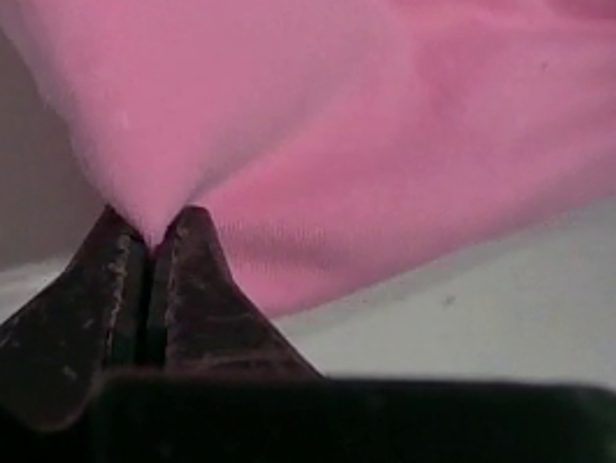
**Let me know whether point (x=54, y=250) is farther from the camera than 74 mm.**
yes

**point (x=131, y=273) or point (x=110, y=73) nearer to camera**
The nearer one is point (x=131, y=273).

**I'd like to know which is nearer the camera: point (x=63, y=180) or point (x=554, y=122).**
Point (x=63, y=180) is closer to the camera.

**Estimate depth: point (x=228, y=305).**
Roughly 101 mm from the viewpoint.

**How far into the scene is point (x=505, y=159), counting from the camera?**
About 209 mm.

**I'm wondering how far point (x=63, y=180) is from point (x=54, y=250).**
Best guess: 14 mm.

